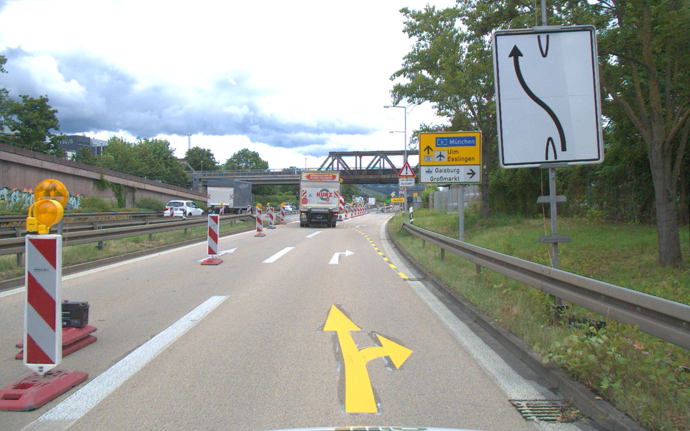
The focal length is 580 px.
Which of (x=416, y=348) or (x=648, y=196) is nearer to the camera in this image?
(x=416, y=348)

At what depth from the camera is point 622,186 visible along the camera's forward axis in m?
23.0

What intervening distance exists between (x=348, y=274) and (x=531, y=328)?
23.5ft

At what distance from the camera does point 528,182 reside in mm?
32897

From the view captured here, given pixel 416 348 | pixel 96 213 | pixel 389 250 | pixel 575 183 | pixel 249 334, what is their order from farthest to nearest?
pixel 96 213
pixel 575 183
pixel 389 250
pixel 249 334
pixel 416 348

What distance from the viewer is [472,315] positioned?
28.5 ft

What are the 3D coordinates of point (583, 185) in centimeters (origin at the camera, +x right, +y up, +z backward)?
(1054, 115, -2631)

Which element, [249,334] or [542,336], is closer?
[542,336]

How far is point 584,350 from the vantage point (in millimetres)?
4588

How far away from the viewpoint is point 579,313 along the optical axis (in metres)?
6.55

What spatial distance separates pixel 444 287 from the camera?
36.1 ft

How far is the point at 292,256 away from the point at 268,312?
358 inches

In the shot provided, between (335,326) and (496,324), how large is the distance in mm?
2087

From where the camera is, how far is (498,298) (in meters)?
8.73

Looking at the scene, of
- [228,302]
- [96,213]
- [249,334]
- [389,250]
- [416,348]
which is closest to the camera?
[416,348]

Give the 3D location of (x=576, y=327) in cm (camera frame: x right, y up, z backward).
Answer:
(250, -121, -640)

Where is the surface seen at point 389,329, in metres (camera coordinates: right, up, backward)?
(0.50, -1.46, -7.54)

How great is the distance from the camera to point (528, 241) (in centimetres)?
1795

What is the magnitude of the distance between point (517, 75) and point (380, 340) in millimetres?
3473

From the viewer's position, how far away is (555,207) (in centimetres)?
3012

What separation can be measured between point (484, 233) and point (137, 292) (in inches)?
600

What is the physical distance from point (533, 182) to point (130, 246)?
21.7 m

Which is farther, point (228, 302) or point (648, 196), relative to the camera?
point (648, 196)
